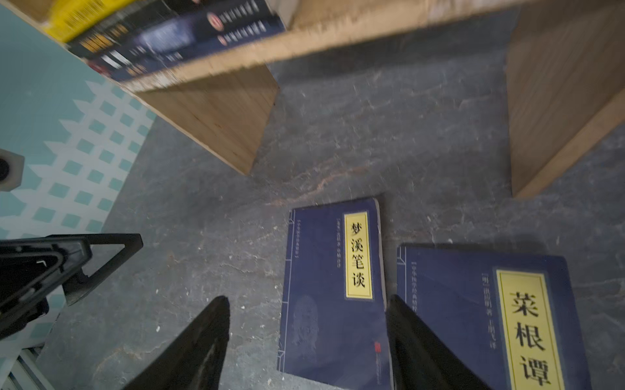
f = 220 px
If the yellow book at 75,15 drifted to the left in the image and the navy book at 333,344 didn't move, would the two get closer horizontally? no
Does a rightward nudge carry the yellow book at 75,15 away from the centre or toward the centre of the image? toward the centre
